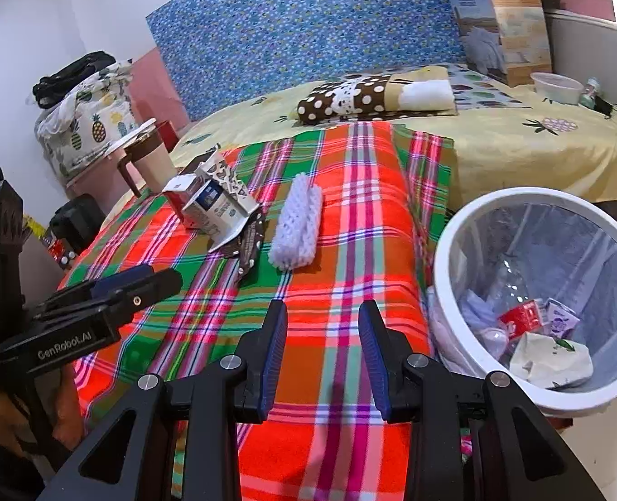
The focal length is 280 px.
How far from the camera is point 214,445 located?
49 mm

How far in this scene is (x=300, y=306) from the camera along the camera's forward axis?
0.222m

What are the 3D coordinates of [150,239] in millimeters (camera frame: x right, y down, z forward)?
(-250, -15, 392)

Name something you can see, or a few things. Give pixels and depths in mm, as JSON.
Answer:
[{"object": "white-rimmed bin", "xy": [444, 256], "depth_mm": 216}]

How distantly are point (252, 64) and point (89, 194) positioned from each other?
1070 mm

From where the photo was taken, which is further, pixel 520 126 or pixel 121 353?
pixel 520 126

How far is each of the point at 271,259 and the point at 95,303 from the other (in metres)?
0.158

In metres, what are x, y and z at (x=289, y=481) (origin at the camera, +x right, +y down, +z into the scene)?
(-0.012, 0.136, 0.122)

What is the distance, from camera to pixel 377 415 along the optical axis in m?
0.143

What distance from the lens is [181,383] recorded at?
7.3cm

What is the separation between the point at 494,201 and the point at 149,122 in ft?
4.874

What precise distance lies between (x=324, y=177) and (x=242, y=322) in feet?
0.713

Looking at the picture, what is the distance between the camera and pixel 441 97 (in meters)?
0.608

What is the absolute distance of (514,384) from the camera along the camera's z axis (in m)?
0.059

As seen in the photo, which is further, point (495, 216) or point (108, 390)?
point (495, 216)

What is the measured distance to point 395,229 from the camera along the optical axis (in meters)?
0.254

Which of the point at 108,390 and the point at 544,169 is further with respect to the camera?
the point at 544,169

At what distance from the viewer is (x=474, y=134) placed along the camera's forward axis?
518 millimetres
